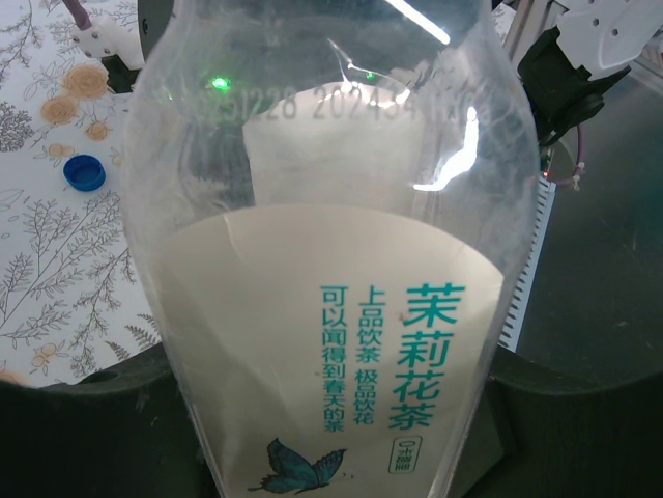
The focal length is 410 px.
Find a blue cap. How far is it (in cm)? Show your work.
Position in the image: (84, 170)
Endpoints: (76, 156), (92, 189)
Size in pixels = sqrt((92 - 76)^2 + (189 - 156)^2) = 37 px
Actual size ≈ 3.3 cm
Depth = focal length * actual size / size in pixels = 410 * 3.3 / 37 = 36.6 cm
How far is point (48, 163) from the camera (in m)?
0.356
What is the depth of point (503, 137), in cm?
6.2
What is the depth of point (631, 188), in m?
0.545
